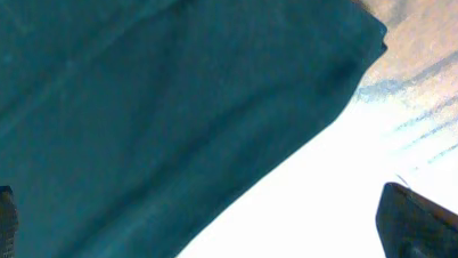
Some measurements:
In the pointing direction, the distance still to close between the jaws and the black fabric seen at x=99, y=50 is 16.0 centimetres.
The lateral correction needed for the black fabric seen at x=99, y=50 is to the left.
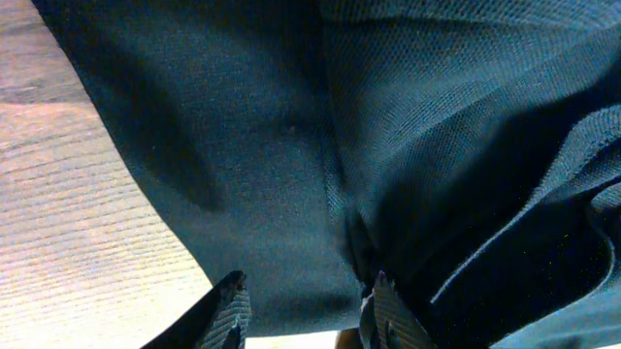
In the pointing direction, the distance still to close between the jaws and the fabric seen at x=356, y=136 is 2.3 centimetres.
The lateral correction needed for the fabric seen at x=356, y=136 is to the right.
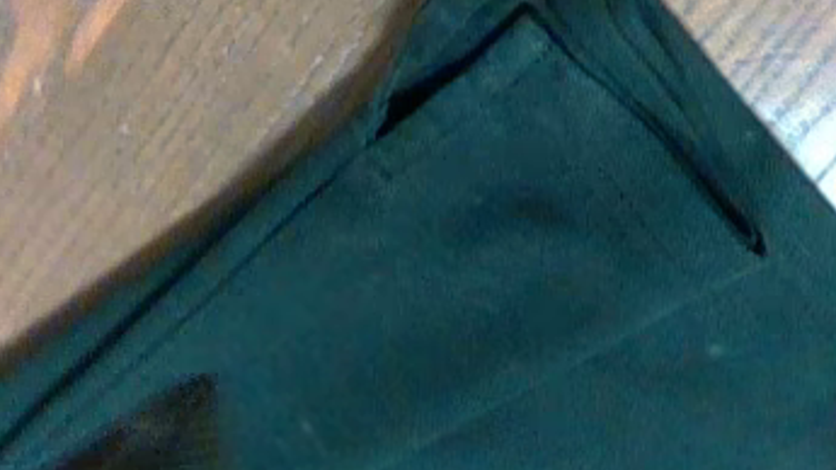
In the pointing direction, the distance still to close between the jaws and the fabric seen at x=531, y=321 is 8.8 centimetres.
